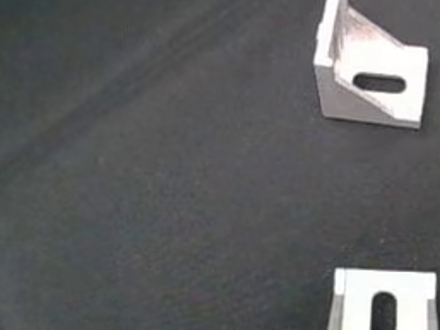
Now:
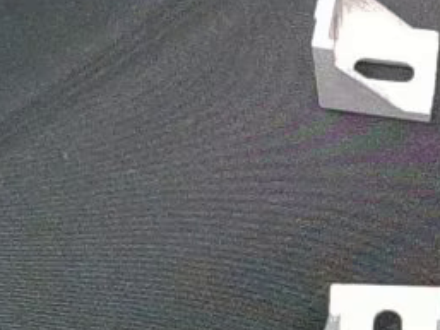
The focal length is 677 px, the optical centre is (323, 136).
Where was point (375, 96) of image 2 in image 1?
[371, 106]
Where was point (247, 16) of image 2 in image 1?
[258, 36]
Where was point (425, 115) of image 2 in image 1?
[415, 122]
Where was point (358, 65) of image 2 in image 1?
[356, 79]
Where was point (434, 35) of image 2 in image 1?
[423, 50]
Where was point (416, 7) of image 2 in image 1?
[408, 26]
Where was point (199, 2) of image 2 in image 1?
[216, 24]
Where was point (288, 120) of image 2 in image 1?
[295, 128]
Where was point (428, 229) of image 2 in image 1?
[418, 222]
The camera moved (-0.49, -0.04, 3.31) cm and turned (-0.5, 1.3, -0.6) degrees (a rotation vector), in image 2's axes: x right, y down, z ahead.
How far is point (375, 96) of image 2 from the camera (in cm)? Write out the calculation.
In image 1: (371, 106)
Lens distortion: small
Without the rotation = (371, 106) rotated by (0.5, -1.3, 0.6) degrees = (356, 101)
Parallax in x = 356 - 375 = -19 px
Pixels from centre = 356 - 323 = 33 px
Depth = (focal length · move right - pixels from centre · move ahead) / parallax = (677 · (-0.49) - 33 · 3.31) / (-19) = (-331.73 - 109.23) / (-19) = -440.96 / (-19) = 23.2 cm
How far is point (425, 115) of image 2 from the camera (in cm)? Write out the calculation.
In image 1: (415, 122)
Lens distortion: small
Without the rotation = (415, 122) rotated by (0.5, -1.3, 0.6) degrees = (400, 117)
Parallax in x = 400 - 425 = -25 px
Pixels from centre = 400 - 323 = 77 px
Depth = (focal length · move right - pixels from centre · move ahead) / parallax = (677 · (-0.49) - 77 · 3.31) / (-25) = (-331.73 - 254.87) / (-25) = -586.6 / (-25) = 23.5 cm
